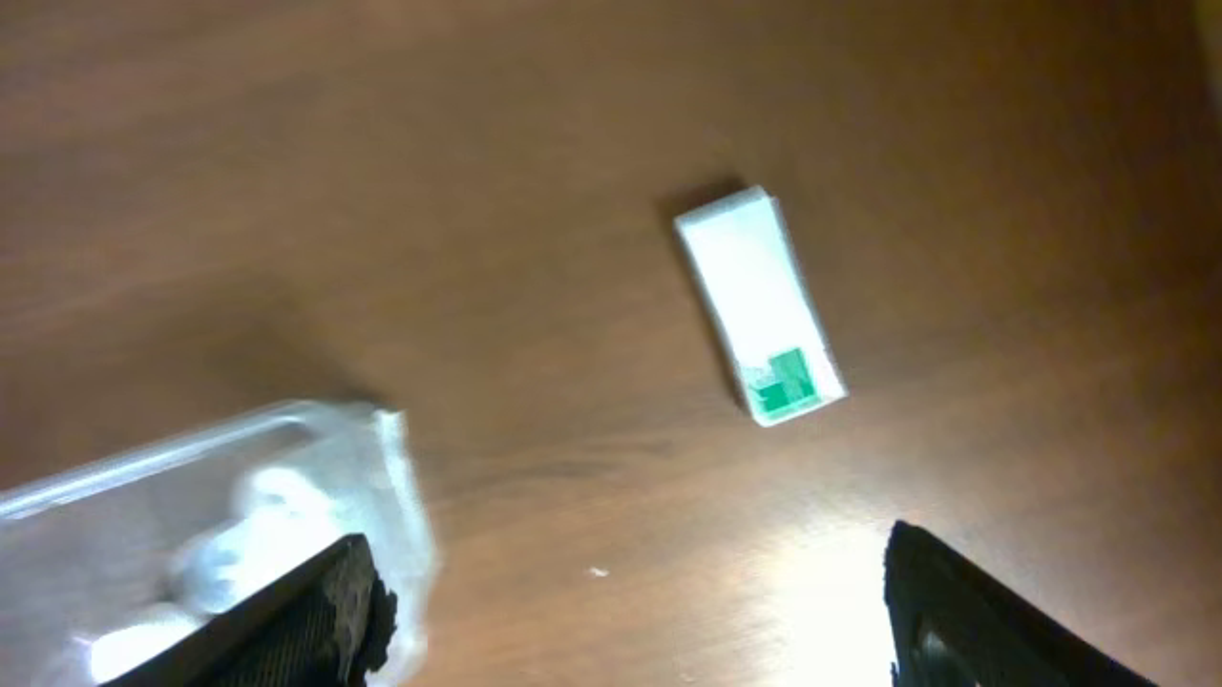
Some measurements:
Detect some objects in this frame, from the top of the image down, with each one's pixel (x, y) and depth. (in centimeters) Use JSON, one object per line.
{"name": "white rectangular box", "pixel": [776, 348], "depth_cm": 34.1}
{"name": "white round object", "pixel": [277, 487], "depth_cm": 36.2}
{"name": "clear plastic container", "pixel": [146, 544], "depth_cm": 36.1}
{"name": "white round object", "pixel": [157, 628], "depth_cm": 36.3}

